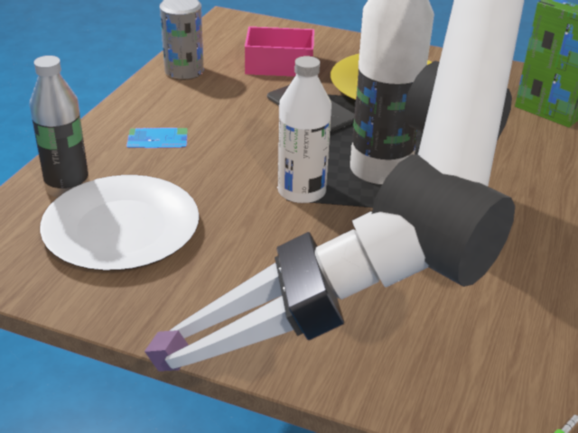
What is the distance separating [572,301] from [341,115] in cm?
47.2

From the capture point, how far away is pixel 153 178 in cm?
110.1

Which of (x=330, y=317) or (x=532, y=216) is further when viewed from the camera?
(x=532, y=216)

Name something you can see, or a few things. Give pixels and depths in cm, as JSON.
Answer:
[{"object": "bin", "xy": [276, 56], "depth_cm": 136.1}, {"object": "can", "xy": [181, 39], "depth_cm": 131.2}]

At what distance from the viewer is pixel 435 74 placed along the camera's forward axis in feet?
3.073

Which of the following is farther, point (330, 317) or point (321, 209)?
point (321, 209)

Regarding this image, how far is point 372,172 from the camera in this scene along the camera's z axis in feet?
3.681

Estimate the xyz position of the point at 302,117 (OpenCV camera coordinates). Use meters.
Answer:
(0.016, -0.122, 1.012)

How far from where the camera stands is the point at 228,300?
0.745 meters

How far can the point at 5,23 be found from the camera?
3.050m

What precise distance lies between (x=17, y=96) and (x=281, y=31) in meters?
1.463

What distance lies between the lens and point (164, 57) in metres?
1.349

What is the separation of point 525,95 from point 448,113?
2.064ft

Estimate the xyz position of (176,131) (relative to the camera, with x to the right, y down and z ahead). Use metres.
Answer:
(-0.169, -0.128, 1.227)

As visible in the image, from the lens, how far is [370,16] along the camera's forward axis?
39.58 inches

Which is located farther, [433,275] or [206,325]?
[433,275]

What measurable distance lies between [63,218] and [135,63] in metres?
1.874

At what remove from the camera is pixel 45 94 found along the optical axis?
1004 mm
